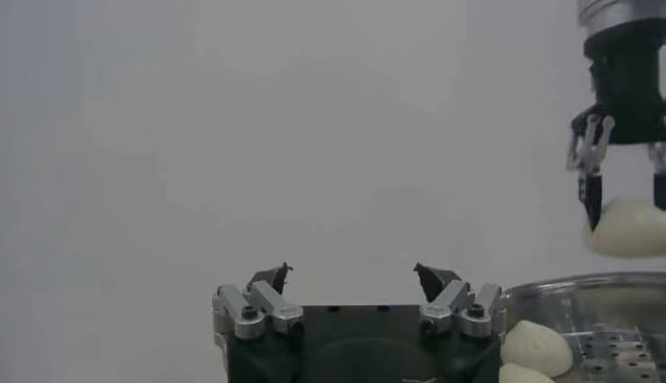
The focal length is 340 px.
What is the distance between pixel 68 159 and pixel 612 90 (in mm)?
743

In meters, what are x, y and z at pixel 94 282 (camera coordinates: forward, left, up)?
(0.557, 0.391, -0.139)

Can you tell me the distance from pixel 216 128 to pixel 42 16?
32.6 cm

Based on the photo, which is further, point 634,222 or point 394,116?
point 394,116

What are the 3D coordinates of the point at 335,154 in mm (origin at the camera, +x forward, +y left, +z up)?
(593, -4, 73)

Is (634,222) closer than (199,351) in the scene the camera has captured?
Yes

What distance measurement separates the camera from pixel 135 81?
56.1 centimetres

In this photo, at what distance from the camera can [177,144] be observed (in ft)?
1.862

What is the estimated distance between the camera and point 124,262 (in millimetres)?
560

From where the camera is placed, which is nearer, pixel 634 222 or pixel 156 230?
pixel 634 222

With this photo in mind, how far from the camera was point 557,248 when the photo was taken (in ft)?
2.139

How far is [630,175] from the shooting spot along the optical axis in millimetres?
609

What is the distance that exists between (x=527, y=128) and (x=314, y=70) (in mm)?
407

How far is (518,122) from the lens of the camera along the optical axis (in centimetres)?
63.3

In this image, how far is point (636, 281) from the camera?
1.384 ft

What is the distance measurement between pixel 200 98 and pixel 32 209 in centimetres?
32.2

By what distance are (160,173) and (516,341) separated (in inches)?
22.70

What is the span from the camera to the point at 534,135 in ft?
2.109

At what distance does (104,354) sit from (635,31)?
2.687 feet

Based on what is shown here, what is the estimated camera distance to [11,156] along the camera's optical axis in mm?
542

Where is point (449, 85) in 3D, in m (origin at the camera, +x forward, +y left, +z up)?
(0.613, -0.208, 0.199)
